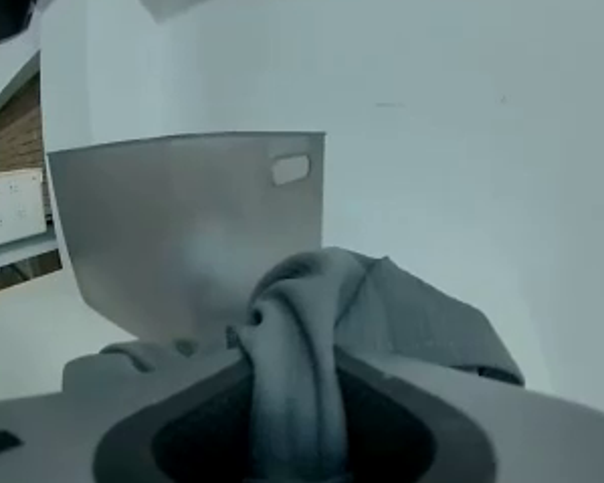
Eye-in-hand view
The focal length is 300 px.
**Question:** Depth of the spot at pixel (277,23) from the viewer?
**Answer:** 48.4 centimeters

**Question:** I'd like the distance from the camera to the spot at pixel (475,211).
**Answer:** 43.5 centimeters

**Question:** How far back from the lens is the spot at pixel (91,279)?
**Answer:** 34.0 centimeters

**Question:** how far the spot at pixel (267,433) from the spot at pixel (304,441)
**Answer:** 1.2 centimeters

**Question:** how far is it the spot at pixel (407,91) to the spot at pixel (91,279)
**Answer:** 52.1 centimeters

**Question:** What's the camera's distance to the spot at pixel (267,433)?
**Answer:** 8.9 centimeters

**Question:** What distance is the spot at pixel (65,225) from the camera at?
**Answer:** 33.5 centimeters

